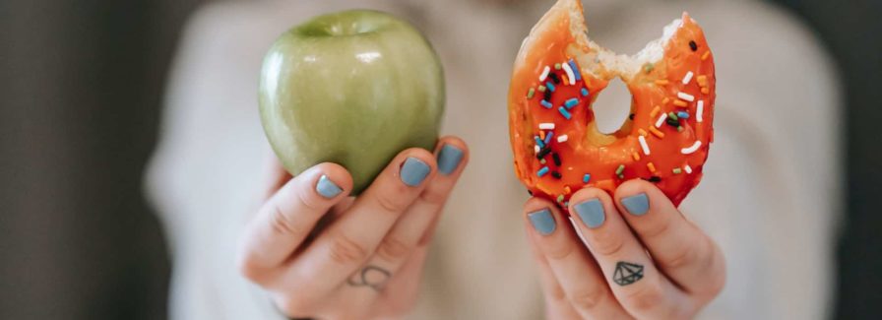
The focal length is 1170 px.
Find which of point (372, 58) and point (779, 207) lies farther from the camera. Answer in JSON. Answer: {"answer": "point (779, 207)"}
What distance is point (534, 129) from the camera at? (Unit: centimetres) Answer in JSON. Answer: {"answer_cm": 46.4}
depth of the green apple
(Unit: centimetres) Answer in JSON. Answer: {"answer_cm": 47.7}
